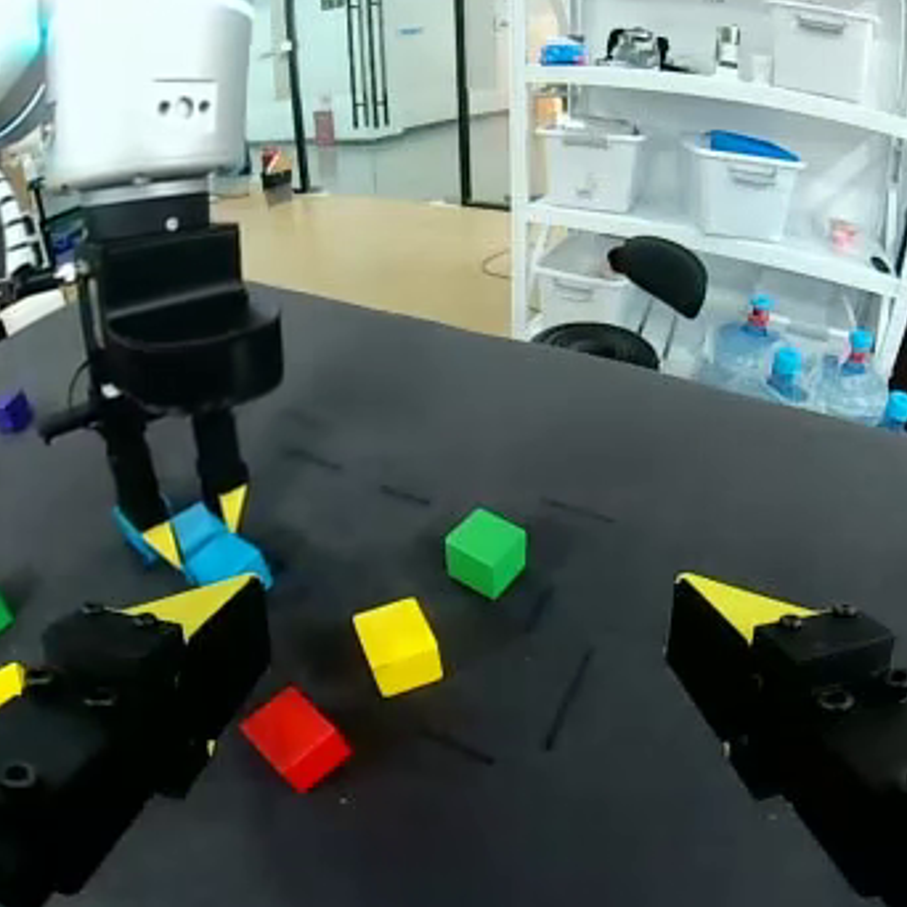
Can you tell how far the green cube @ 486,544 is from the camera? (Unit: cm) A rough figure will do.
Around 27 centimetres

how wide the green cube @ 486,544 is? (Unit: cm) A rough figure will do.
Around 4 centimetres

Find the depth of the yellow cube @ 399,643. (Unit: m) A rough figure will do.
Around 0.22 metres

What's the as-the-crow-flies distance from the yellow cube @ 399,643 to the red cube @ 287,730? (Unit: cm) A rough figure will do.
Around 6 centimetres

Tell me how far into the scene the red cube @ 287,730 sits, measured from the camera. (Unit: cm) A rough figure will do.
Around 18 centimetres

